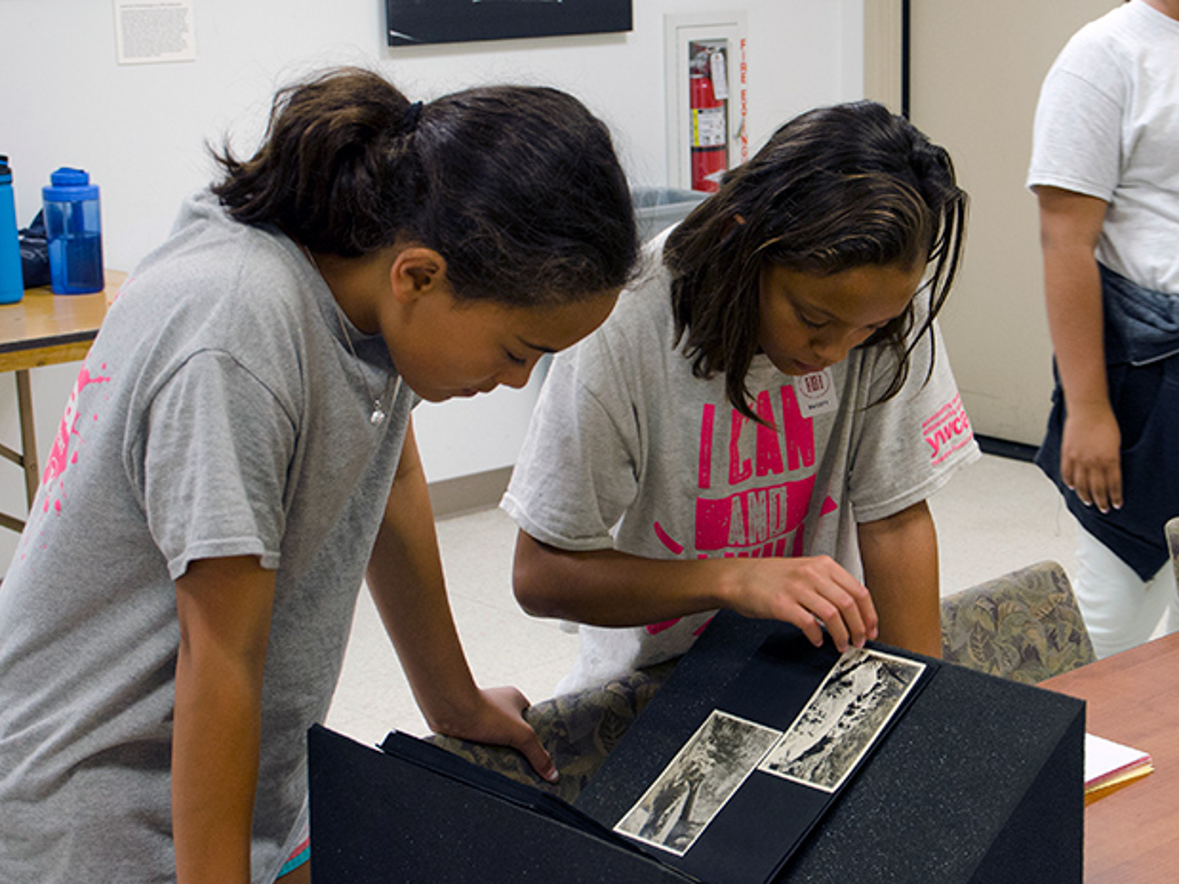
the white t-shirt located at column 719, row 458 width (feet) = 1.6
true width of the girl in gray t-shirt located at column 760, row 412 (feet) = 1.3
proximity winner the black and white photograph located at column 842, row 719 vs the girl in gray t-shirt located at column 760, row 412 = black and white photograph
